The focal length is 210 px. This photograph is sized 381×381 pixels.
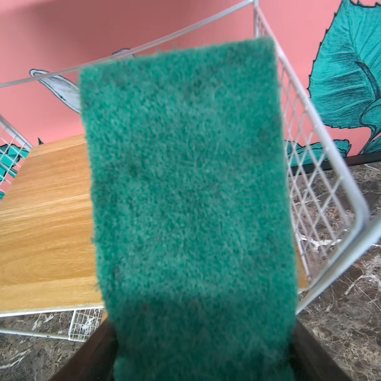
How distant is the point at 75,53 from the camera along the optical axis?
1.077 feet

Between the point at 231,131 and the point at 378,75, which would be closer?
the point at 231,131

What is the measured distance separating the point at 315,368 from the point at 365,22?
40.6 centimetres

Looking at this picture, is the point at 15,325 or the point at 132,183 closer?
the point at 132,183

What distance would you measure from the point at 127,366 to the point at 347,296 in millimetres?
366

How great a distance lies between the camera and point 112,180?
0.074 metres

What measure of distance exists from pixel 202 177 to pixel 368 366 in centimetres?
37.5

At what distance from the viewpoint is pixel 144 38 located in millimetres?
311

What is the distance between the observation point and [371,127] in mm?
409

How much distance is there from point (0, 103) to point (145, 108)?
453 millimetres

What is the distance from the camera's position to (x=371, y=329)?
0.931 ft

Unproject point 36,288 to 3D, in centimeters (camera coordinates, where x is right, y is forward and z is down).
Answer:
(-11.9, 16.9, 7.1)

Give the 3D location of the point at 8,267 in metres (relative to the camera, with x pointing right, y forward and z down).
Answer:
(-0.156, 0.189, 0.062)

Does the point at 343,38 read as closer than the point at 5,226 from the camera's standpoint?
No

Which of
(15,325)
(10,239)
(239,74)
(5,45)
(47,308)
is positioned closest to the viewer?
(239,74)

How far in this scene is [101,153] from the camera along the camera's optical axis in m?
0.075

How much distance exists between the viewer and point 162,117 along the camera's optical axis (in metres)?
0.070

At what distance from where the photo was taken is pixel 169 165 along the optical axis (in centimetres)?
7.0

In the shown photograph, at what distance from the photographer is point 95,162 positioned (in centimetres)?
7.6

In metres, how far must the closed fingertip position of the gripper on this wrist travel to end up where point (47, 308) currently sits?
0.129

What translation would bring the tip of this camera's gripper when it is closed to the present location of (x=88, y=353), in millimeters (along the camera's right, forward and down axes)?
(-34, -26, -6)

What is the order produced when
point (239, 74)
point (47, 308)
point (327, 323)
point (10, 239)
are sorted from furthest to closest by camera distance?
point (327, 323) → point (10, 239) → point (47, 308) → point (239, 74)

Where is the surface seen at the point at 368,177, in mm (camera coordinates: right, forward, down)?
(348, 404, -23)

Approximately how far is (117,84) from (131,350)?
3.32 inches

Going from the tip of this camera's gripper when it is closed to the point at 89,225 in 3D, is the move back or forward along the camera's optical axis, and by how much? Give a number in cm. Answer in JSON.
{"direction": "forward", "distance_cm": 9.4}

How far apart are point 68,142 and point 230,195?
27.2 cm

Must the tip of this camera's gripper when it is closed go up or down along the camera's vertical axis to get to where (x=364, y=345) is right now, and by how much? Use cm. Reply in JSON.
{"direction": "down", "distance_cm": 14.5}
